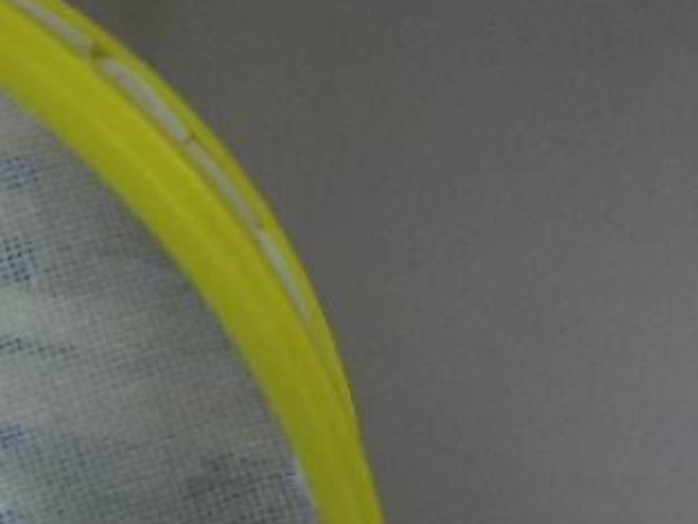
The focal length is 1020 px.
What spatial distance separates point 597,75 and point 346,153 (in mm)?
74

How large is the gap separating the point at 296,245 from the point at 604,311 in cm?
9.2

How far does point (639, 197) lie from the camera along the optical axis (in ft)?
0.97

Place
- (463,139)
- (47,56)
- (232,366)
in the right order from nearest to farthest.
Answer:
(47,56)
(232,366)
(463,139)

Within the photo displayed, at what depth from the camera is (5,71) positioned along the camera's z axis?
11.6 centimetres

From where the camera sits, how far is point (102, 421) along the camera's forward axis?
6.26 inches

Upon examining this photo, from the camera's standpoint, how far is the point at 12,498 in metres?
0.16

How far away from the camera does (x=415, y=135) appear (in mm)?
285

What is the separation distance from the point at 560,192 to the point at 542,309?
3.4 cm

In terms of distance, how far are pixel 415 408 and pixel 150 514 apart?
0.480 ft

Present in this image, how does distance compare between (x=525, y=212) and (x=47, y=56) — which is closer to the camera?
(x=47, y=56)

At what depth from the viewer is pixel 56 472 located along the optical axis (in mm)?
162

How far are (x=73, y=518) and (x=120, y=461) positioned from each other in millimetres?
13

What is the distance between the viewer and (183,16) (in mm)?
274

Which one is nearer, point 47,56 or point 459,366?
point 47,56

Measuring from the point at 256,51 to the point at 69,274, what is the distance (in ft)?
0.45

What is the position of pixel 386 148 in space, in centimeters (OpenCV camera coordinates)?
(1.0, -3.2, 28.5)

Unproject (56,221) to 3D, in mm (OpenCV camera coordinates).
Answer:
(-44, -6, 152)

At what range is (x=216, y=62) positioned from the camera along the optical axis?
27.6 cm

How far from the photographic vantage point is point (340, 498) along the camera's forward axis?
12.8 cm

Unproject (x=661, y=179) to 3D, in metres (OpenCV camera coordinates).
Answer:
(0.089, -0.024, 0.295)

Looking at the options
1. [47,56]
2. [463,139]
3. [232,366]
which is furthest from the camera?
[463,139]
